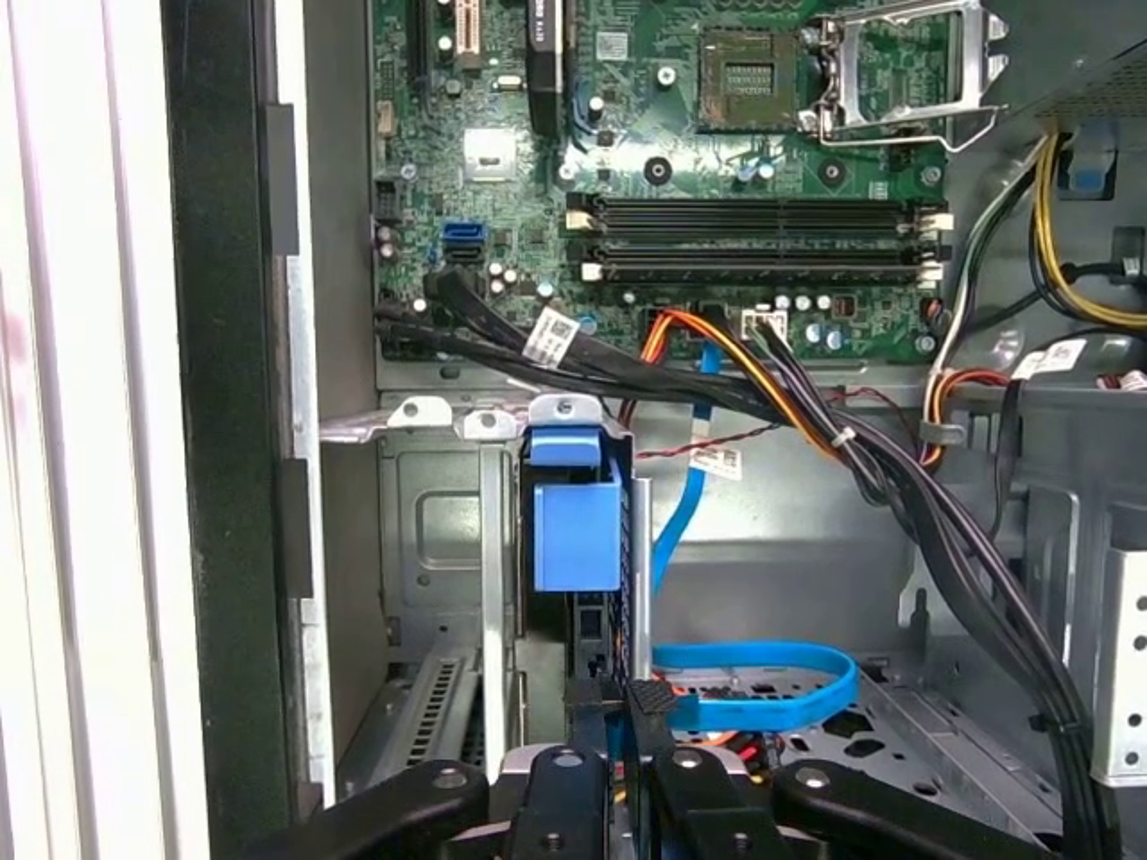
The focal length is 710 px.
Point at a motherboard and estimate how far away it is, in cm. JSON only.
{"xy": [612, 156], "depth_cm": 30.2}
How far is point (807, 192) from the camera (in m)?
0.305
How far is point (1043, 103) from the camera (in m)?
0.261
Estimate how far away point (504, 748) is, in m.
0.180
